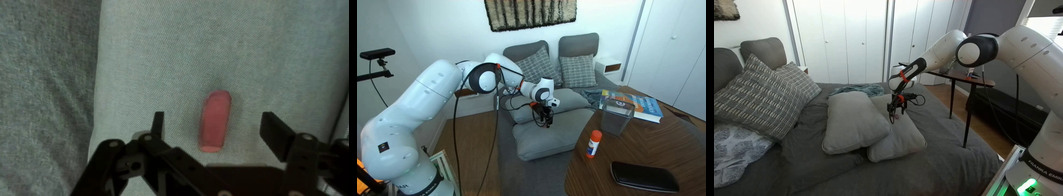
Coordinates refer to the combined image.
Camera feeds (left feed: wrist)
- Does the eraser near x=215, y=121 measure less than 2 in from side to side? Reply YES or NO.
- YES.
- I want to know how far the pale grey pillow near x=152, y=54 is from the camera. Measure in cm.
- Roughly 17.5 cm from the viewpoint.
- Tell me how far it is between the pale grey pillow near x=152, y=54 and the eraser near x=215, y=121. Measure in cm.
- My estimate is 8.0 cm.
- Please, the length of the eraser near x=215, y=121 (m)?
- It's about 0.059 m long.
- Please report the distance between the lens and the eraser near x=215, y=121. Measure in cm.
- I'd estimate 17.6 cm.
